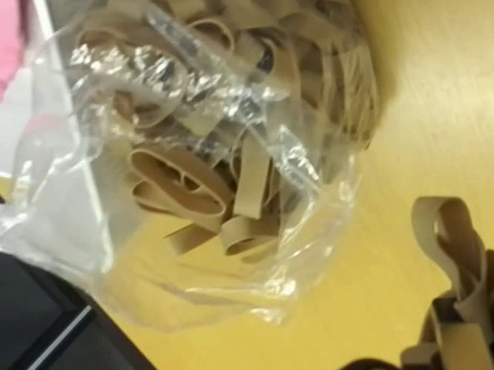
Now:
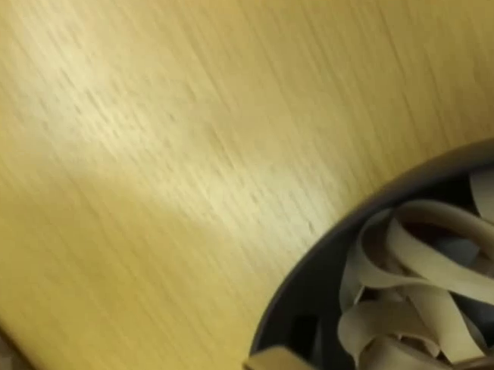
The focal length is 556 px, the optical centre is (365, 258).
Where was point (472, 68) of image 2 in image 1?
out of view
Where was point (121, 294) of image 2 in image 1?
out of view
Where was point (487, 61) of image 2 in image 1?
out of view
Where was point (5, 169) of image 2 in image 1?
out of view
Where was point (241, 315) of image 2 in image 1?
out of view
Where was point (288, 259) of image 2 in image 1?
out of view
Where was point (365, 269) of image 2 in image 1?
out of view
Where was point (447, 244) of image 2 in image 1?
out of view
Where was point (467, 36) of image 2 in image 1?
out of view
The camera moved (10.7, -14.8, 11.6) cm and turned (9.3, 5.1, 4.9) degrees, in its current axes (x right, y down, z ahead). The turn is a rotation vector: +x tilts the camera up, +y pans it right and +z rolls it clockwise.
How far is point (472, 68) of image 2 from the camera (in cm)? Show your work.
Match in image 1: out of view, so can't triangulate
Depth ≈ 16.7 cm
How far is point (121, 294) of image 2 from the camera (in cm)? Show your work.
Match in image 1: out of view, so can't triangulate
Depth ≈ 23.5 cm
